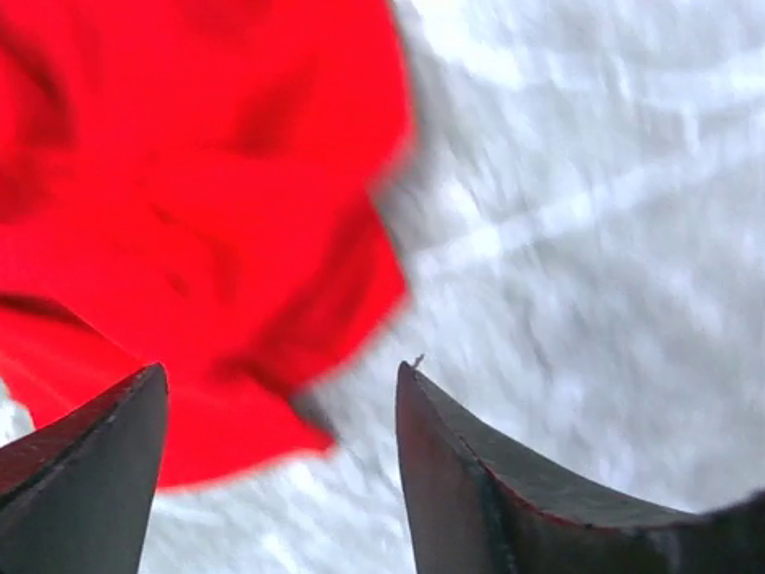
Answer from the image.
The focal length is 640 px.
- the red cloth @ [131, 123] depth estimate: 220 mm
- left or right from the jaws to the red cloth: left
